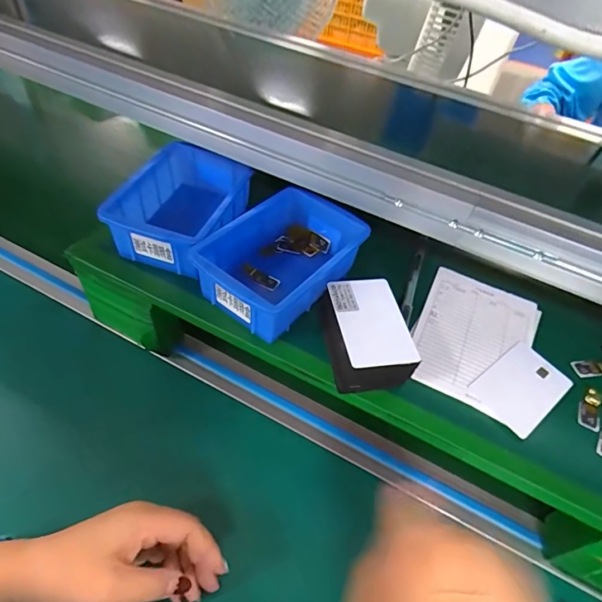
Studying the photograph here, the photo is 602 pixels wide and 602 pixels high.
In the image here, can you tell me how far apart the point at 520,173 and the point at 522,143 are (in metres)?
0.042

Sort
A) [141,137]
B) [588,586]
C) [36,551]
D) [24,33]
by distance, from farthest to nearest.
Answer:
[141,137] → [24,33] → [588,586] → [36,551]

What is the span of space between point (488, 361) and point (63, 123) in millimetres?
829

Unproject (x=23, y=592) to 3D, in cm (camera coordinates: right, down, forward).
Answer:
(-17.6, 18.6, 26.3)

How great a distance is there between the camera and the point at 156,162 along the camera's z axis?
1.373 ft

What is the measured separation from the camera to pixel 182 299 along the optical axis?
386 mm

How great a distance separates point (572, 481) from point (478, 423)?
0.246 feet

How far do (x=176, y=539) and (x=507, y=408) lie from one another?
27.1 cm

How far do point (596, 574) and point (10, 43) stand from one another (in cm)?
72.6

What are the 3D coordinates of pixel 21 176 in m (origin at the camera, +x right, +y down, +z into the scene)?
(-0.753, -0.335, 1.115)

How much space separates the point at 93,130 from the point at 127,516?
690 millimetres

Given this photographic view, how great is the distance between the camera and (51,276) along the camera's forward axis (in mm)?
507

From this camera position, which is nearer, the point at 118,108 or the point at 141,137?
the point at 118,108

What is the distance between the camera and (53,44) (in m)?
0.413

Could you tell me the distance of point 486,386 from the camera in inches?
13.53

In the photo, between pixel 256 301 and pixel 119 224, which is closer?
pixel 256 301

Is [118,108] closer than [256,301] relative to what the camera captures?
No

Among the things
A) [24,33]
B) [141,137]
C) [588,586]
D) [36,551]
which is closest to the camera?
[36,551]

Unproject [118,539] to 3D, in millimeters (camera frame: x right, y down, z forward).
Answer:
(-123, 161, 279)

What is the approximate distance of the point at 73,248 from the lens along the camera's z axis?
40.6cm

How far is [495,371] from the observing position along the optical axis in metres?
0.354

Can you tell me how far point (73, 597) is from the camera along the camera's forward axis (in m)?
0.262

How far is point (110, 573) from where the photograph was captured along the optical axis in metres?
0.267
